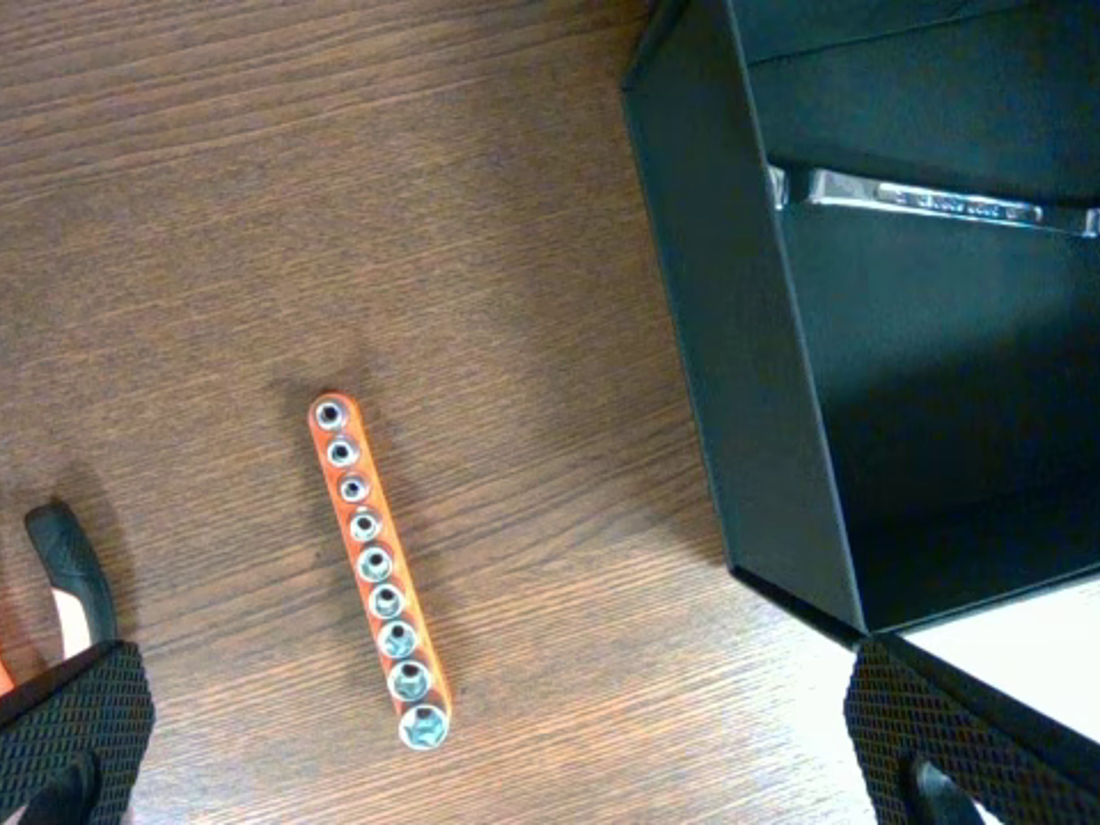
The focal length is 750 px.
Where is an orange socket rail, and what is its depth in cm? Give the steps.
Position in the image: (335, 422)
Endpoints: (330, 393), (434, 744)
Span in pixels = sqrt((434 - 330)^2 + (744 - 393)^2) = 366 px
Physical span: about 12.0 cm
Distance = focal length * physical span / span in pixels = 750 * 12.0 / 366 = 24.6 cm
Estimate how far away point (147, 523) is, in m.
0.253
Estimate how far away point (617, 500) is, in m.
0.267
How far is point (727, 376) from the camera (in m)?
0.234
